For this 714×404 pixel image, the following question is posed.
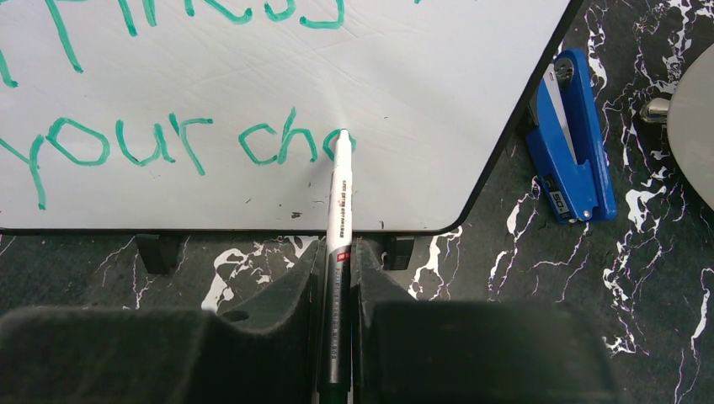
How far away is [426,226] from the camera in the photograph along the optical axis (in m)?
0.256

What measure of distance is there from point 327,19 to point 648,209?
1.132 ft

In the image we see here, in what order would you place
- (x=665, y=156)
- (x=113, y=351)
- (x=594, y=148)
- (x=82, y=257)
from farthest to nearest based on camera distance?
(x=665, y=156) > (x=594, y=148) > (x=82, y=257) > (x=113, y=351)

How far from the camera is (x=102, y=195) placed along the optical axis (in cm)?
20.1

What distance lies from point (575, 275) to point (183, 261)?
12.14 inches

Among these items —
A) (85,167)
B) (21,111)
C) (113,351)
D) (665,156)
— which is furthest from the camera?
(665,156)

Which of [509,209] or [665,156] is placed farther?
[665,156]

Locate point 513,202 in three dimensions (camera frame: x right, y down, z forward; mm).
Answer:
(131, -3, 306)

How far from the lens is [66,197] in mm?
198

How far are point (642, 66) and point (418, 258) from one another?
31.6 cm

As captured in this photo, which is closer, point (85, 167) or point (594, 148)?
point (85, 167)

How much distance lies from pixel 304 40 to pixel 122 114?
0.304 feet

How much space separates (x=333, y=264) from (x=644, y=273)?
0.322 meters

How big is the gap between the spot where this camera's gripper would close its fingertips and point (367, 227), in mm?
100

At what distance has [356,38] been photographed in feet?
0.511

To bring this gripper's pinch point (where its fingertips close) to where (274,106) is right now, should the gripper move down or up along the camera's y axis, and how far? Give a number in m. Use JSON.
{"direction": "up", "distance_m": 0.065}

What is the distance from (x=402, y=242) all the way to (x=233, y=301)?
4.82 inches

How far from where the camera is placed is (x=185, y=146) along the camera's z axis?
186 millimetres

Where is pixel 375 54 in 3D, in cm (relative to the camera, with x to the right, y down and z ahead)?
(0.8, -6.8, 16.2)

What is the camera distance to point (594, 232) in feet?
1.038

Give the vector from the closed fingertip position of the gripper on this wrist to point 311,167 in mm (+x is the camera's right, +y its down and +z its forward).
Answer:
(-18, -39, 56)

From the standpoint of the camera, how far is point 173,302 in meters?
0.242

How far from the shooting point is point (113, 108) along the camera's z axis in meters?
0.166

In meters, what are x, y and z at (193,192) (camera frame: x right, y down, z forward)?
(-0.094, -0.008, 0.208)

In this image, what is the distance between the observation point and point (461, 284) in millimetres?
284

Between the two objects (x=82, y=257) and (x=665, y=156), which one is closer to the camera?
(x=82, y=257)

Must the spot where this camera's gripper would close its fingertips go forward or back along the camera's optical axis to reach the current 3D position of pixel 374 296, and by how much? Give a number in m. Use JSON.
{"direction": "back", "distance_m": 0.059}
